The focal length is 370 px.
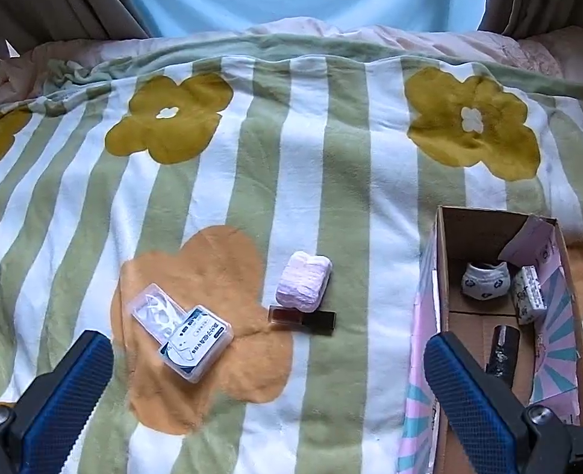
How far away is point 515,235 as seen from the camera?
401 mm

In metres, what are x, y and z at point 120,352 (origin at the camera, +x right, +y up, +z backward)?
(-0.221, -0.153, -0.430)

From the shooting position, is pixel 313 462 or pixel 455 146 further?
pixel 455 146

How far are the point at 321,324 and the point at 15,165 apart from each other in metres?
0.70

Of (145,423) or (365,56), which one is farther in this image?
(365,56)

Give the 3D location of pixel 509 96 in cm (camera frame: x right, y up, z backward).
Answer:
(39.1, 24.4, -53.8)

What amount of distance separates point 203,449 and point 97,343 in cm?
32.7

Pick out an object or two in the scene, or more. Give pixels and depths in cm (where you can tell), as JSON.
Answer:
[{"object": "clear plastic case", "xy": [156, 308]}, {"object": "open cardboard box", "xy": [424, 331]}, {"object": "small white packet", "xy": [529, 295], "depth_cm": 38.2}, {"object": "small dark bottle", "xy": [303, 319], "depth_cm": 44.4}, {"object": "pink padded pouch", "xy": [303, 280], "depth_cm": 44.4}, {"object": "black tube", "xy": [502, 352], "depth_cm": 37.1}]

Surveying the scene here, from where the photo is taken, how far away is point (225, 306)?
0.47 metres

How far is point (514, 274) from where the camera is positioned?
16.71 inches

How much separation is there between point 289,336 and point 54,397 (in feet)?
1.25

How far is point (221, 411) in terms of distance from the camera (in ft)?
1.26

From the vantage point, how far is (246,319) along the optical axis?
456 mm

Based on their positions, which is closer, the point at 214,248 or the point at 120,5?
the point at 214,248

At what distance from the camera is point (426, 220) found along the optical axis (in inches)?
19.09

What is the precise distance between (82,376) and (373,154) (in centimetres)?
49.4

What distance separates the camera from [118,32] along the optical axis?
2.758ft

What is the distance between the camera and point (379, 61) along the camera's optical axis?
2.031ft
